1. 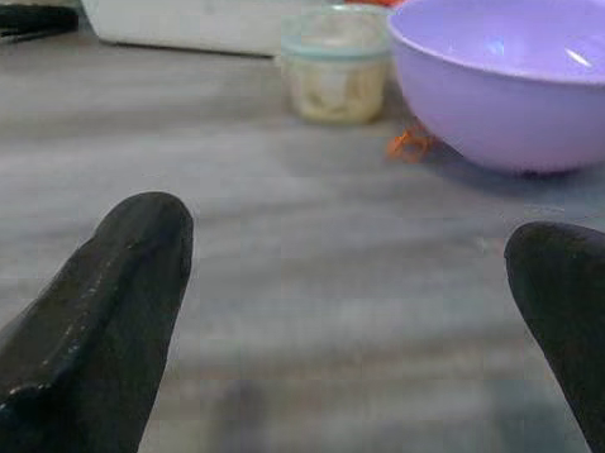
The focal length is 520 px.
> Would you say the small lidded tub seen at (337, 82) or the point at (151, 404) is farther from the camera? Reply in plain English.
Comparing how far the small lidded tub seen at (337, 82) and the point at (151, 404) are from the camera, the farther is the small lidded tub seen at (337, 82).
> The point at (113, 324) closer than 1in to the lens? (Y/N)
N.
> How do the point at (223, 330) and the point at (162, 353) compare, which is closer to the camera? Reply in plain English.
Comparing how far the point at (223, 330) and the point at (162, 353) are from the camera, the nearer is the point at (162, 353).
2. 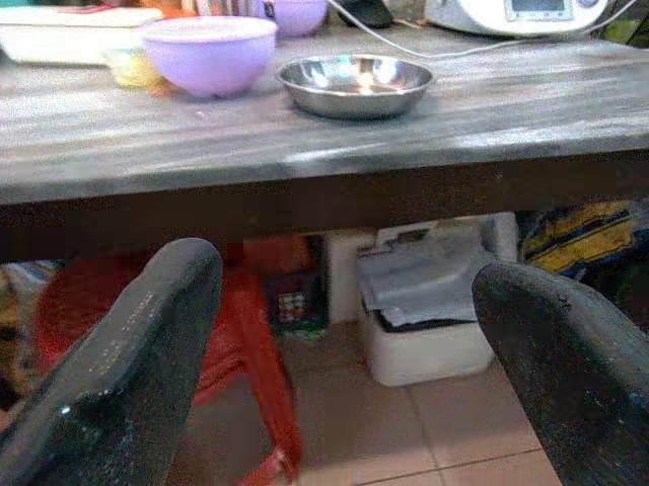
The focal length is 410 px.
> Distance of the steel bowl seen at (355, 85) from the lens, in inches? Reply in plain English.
The z-distance from the camera to the steel bowl seen at (355, 85) is 16.5in.
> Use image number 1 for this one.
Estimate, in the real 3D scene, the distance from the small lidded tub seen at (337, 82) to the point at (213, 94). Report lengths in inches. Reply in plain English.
The small lidded tub seen at (337, 82) and the point at (213, 94) are 3.7in apart.
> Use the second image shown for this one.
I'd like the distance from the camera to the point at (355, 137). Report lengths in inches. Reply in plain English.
The camera sees the point at (355, 137) at a depth of 13.4in.
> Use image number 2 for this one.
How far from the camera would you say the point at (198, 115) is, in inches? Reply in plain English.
The camera sees the point at (198, 115) at a depth of 14.9in.
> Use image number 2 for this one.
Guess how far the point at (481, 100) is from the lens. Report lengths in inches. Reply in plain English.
The distance from the camera to the point at (481, 100) is 16.2in.
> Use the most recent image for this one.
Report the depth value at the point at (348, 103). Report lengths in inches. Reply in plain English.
The camera is separated from the point at (348, 103) by 13.8in.
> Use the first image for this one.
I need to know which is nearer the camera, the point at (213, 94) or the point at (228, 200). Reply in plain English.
For the point at (213, 94) versus the point at (228, 200), closer to the camera is the point at (228, 200).
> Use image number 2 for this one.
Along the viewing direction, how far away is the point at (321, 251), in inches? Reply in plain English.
The distance from the camera to the point at (321, 251) is 40.8in.
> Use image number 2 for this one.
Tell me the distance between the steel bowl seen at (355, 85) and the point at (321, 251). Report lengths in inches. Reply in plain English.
The vector from the steel bowl seen at (355, 85) to the point at (321, 251) has a length of 25.4in.
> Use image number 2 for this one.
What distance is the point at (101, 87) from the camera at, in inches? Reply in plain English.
From where the picture was taken, the point at (101, 87) is about 17.8in away.
